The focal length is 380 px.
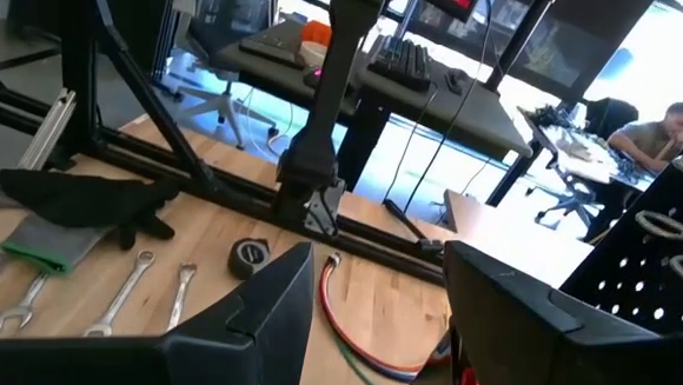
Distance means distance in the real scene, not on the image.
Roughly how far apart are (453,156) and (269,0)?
6.716 feet

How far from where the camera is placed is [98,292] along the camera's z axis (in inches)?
17.83

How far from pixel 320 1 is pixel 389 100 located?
193.2 centimetres

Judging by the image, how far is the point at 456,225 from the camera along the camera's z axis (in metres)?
1.032

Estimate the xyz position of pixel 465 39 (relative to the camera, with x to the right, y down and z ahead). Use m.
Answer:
(1.006, -1.238, 3.052)

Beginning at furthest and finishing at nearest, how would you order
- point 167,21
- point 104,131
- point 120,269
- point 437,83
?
1. point 167,21
2. point 437,83
3. point 104,131
4. point 120,269

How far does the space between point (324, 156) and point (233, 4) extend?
2.039 m

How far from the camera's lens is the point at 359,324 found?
553 millimetres

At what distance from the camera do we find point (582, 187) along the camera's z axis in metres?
2.910

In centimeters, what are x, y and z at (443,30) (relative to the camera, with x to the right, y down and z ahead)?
(82.3, -131.1, 304.7)

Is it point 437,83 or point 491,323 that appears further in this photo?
point 437,83

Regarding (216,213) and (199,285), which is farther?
(216,213)

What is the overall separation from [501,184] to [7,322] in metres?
2.682

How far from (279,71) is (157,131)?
0.344 metres

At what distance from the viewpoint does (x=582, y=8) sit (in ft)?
9.513

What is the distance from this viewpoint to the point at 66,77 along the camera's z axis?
1.850 feet

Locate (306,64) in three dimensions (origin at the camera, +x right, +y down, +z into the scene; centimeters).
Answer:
(-9.2, -34.1, 101.2)

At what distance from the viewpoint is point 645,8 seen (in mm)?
2827

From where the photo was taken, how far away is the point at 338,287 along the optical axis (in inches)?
23.43

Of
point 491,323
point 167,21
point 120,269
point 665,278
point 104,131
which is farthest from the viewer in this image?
point 167,21

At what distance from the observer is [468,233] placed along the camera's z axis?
3.317 feet

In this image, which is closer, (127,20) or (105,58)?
(105,58)

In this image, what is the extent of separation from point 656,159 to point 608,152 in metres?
0.594
